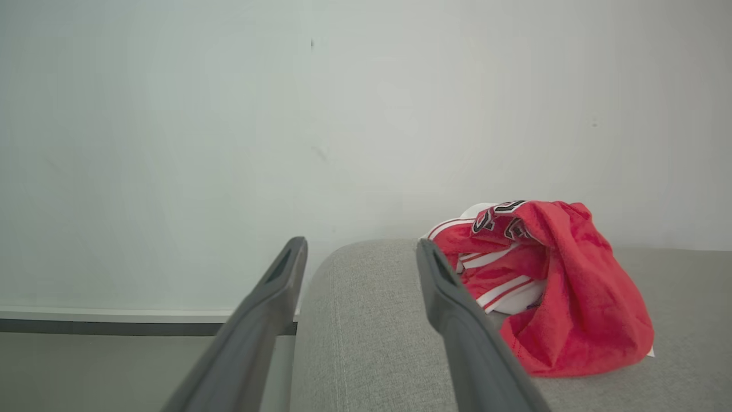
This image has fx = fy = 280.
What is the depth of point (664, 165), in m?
0.586
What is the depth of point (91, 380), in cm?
49.0
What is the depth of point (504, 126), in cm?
50.4
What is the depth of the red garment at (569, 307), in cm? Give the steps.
Physical size ≈ 15.3 cm
Edge pixels: (495, 206), (615, 369)
Size in pixels = sqrt((615 - 495)^2 + (369 - 206)^2) = 202 px
Depth = focal length * physical size / size in pixels = 280 * 15.3 / 202 = 21.2 cm
